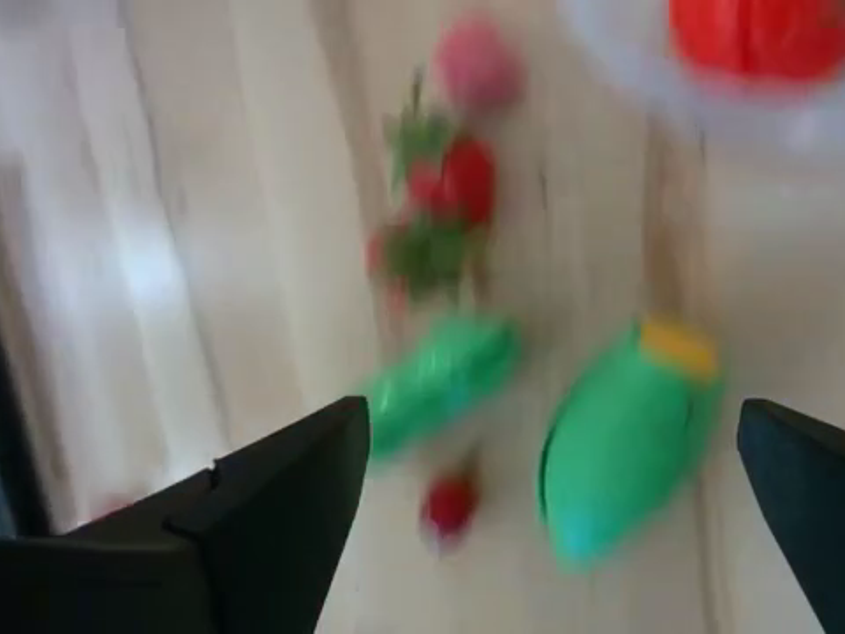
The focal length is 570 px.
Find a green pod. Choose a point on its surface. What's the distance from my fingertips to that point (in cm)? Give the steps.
Where the fingertips would meet: at (557, 423), depth ~ 11.0 cm
Green pod: at (638, 411), depth ~ 16.5 cm
Ahead = object depth - fingertip depth = 16.5 - 11.0 = 5.5 cm
Right of the fingertips ~ 2.8 cm
Down from the fingertips ~ 0.6 cm
Total distance = sqrt(ahead**2 + right**2 + down**2) = sqrt(5.5**2 + 2.8**2 + 0.6**2) = 6.2 cm
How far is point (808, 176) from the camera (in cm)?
17.8
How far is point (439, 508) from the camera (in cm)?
22.1
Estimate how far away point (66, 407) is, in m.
0.29
